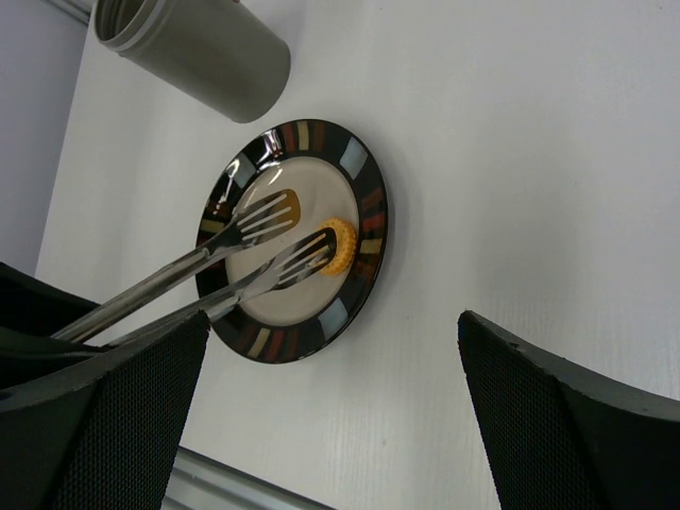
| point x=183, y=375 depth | 12.6cm |
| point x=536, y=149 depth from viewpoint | 28.8cm |
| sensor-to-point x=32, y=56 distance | 77.0cm |
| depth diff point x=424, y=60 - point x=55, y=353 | 13.0cm |
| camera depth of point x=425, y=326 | 30.8cm |
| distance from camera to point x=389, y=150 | 35.5cm |
